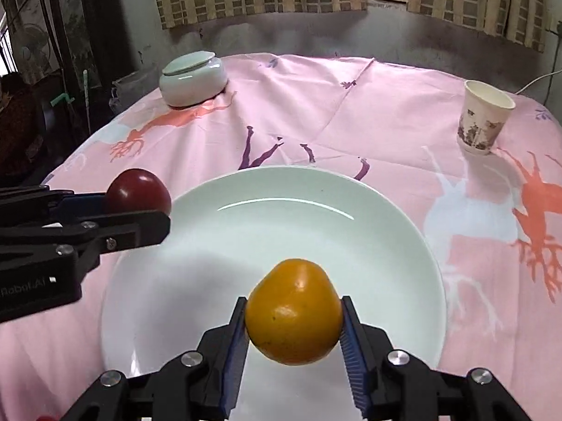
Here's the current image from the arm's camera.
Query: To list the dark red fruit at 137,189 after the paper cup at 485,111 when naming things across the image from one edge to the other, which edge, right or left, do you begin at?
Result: Right
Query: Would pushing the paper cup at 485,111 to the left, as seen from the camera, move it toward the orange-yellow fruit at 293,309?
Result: Yes
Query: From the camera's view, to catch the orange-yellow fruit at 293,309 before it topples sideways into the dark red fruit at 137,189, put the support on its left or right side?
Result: Left
